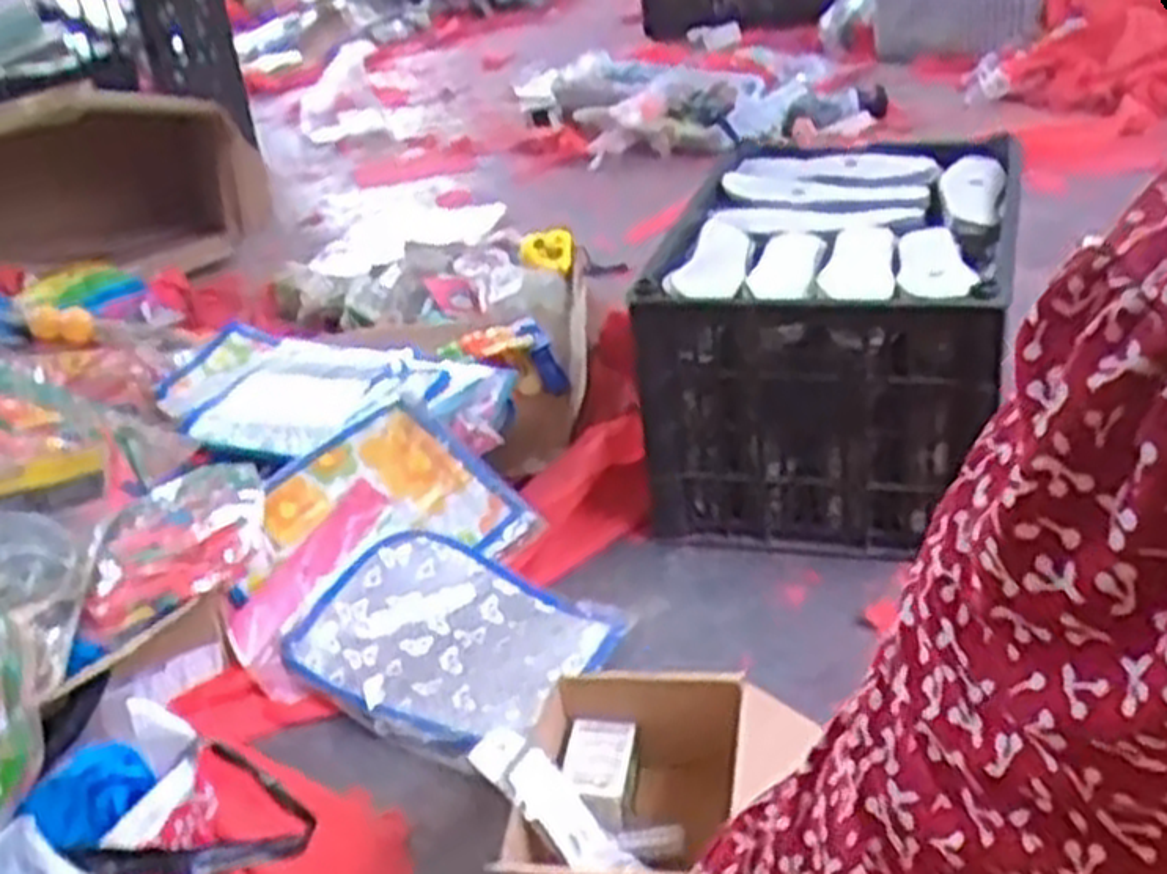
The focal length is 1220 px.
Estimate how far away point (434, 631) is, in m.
1.11
